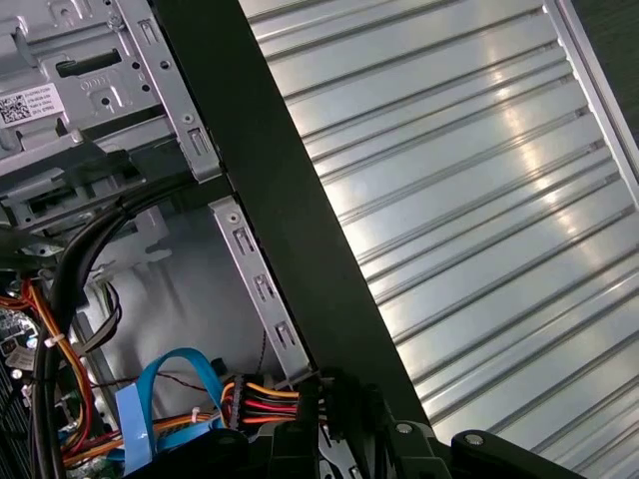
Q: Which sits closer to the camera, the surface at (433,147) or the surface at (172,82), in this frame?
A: surface at (172,82)
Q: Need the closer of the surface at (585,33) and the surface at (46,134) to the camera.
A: surface at (46,134)
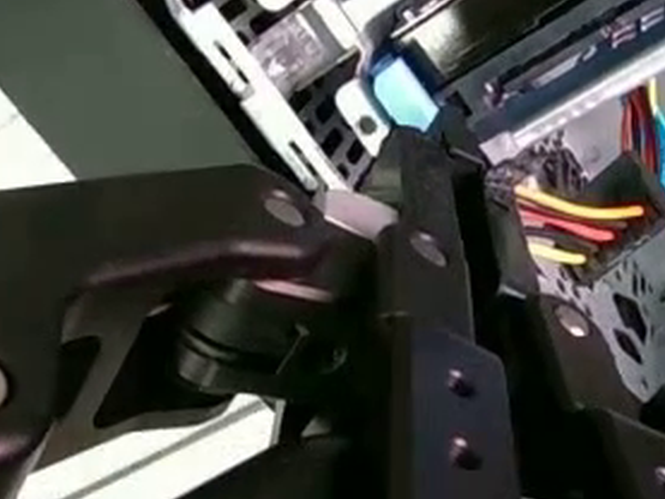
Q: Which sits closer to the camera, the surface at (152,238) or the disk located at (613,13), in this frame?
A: surface at (152,238)
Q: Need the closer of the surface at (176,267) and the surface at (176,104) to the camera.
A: surface at (176,267)
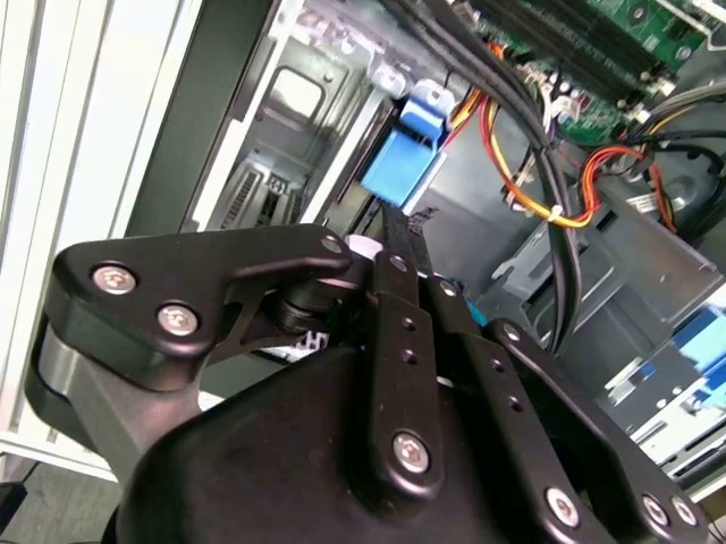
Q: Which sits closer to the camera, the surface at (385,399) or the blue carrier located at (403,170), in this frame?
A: surface at (385,399)
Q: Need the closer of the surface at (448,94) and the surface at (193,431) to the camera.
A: surface at (193,431)
